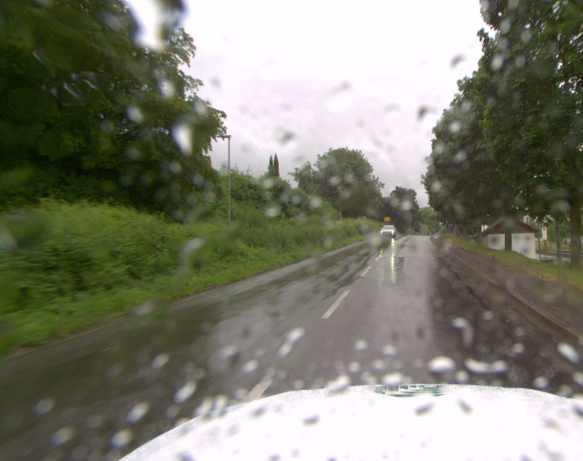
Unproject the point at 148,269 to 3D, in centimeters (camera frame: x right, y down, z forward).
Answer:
(-313, 90, 1114)

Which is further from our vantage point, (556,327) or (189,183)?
(189,183)

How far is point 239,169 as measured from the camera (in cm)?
5112

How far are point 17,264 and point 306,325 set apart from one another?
181 inches

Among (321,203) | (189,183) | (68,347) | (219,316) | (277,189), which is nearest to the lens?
(68,347)

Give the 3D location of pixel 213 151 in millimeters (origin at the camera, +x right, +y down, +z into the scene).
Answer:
(-3395, -3710, 21554)

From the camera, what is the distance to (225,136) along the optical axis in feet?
75.9

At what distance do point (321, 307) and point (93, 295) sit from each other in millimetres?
4212

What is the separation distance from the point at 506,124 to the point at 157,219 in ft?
35.5

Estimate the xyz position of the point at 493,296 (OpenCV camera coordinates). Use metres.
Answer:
(4.26, 1.41, 8.19)

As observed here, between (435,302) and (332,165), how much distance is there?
6639 centimetres

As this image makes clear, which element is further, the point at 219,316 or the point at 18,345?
the point at 219,316

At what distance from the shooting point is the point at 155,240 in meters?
11.8

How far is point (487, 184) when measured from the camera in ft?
84.1

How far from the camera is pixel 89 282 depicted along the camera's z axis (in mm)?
9269

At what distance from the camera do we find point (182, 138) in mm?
21356

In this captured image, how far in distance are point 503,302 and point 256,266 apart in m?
8.99

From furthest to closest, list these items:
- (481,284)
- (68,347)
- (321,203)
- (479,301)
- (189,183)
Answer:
(321,203), (189,183), (481,284), (479,301), (68,347)

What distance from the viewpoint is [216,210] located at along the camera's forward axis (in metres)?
32.1

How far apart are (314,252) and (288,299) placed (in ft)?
44.2

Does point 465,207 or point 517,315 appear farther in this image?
point 465,207

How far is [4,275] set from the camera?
770 cm

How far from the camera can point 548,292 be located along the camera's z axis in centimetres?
767
